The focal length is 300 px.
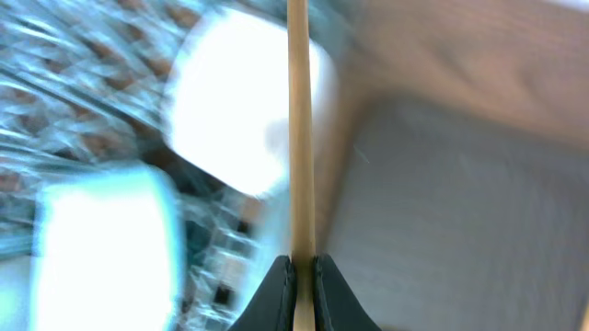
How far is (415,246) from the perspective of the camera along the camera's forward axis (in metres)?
0.274

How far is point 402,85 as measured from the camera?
28.8 centimetres

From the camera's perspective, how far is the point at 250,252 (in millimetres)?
251

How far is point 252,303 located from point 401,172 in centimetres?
24.0

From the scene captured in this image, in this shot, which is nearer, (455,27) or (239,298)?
(239,298)

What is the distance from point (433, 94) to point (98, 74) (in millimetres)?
309

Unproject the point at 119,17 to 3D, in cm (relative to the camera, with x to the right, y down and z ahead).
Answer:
(-15.8, -13.3, 26.3)

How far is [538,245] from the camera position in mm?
281

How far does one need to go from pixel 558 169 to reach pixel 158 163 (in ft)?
1.236

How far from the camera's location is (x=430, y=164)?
28.2 cm

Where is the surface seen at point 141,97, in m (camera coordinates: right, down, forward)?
(-0.136, -0.060, 0.260)

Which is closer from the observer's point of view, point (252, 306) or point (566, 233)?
point (252, 306)

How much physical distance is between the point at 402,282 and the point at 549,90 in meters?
0.244

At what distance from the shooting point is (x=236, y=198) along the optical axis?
0.258 meters

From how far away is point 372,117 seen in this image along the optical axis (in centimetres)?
28.3

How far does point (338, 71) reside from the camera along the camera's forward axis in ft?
0.938

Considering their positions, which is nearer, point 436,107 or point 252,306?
point 252,306
